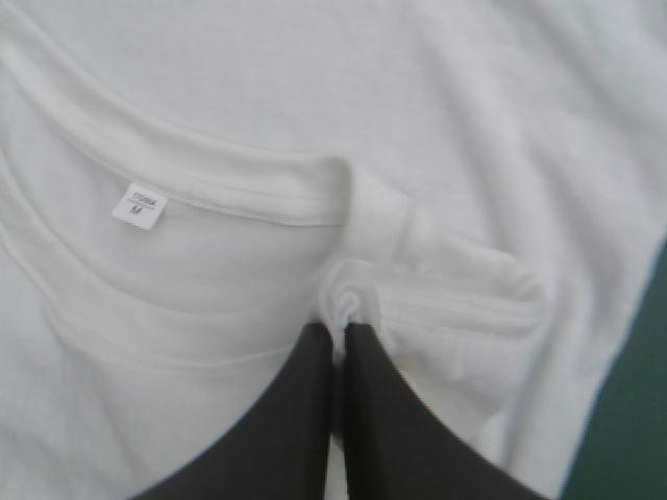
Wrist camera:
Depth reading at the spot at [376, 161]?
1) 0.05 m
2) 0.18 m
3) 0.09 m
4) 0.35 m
2
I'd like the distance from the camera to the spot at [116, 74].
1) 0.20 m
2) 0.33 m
1
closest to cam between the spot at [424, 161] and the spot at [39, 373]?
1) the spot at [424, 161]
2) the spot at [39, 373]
1
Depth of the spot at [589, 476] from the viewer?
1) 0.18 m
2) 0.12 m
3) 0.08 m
1
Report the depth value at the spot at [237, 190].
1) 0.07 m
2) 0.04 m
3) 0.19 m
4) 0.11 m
3
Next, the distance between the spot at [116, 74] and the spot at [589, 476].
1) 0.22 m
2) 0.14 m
1
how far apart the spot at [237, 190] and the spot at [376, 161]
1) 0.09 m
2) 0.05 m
2
